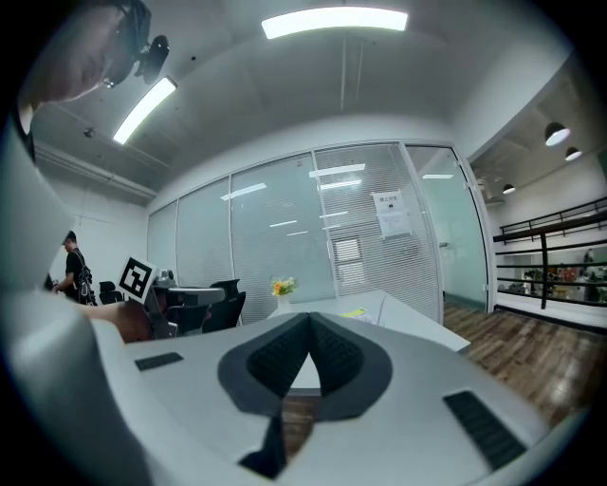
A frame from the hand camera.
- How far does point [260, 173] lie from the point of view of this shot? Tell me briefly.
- Estimated at 1.6 m.
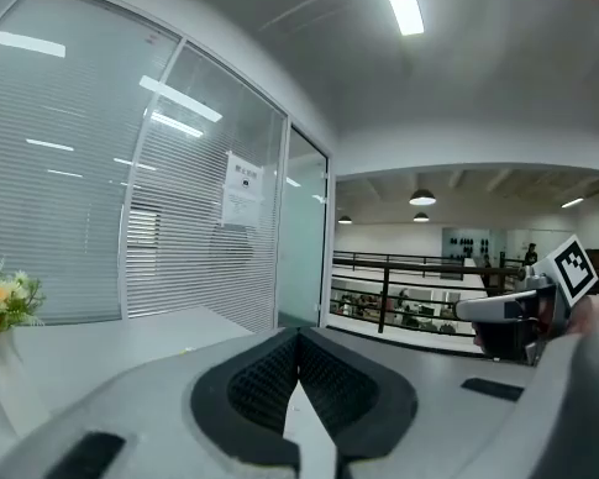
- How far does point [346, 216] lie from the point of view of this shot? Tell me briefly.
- Estimated at 6.9 m.
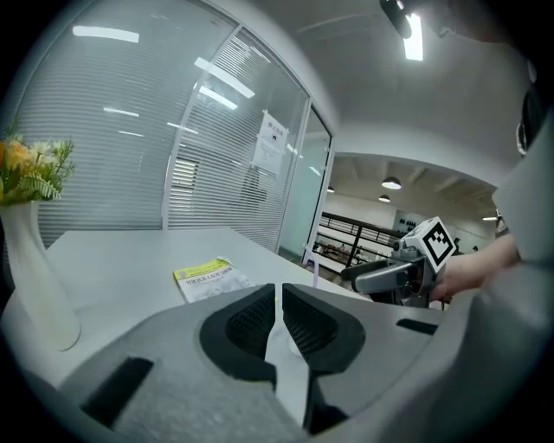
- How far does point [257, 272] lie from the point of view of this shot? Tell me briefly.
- Estimated at 0.5 m.
